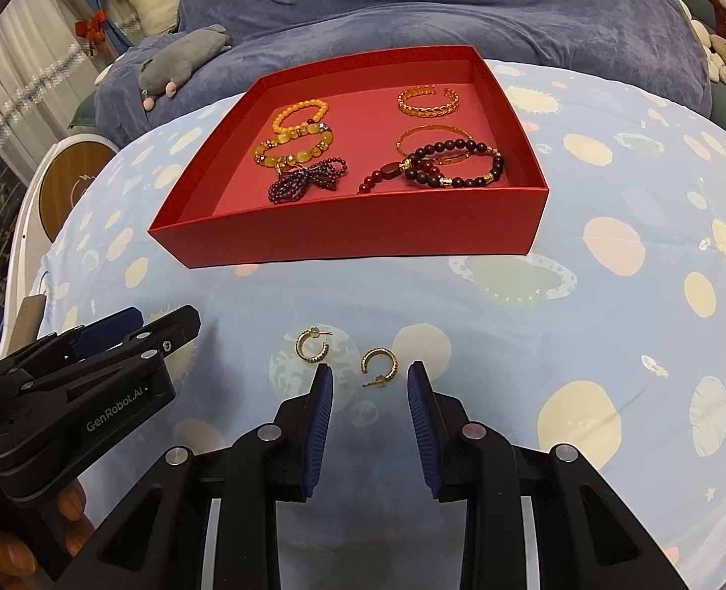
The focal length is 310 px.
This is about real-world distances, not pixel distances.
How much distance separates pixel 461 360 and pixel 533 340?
0.038 m

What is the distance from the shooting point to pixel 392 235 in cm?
15.8

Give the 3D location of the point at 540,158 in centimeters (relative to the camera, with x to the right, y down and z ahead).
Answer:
(13.4, -10.4, 19.3)

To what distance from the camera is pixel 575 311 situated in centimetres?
13.5

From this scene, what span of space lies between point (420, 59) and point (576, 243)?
0.244 metres

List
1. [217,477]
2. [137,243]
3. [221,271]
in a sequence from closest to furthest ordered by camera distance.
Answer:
[217,477] → [221,271] → [137,243]

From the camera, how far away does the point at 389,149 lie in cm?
22.8

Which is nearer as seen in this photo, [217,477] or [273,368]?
[217,477]

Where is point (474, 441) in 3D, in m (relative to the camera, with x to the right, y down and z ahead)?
(0.029, 0.038, 0.072)

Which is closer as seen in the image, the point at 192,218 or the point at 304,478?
the point at 304,478

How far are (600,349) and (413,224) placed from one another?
11.7 cm

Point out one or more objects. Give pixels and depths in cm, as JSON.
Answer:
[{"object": "red tray", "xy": [347, 232], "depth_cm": 16.0}]

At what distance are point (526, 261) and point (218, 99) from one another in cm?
99.4

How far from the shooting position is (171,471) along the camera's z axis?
59mm

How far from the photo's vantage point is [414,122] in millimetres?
242

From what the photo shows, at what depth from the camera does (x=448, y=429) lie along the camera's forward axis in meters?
0.080

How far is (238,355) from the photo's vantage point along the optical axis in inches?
6.62

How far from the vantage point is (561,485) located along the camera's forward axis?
0.053 metres
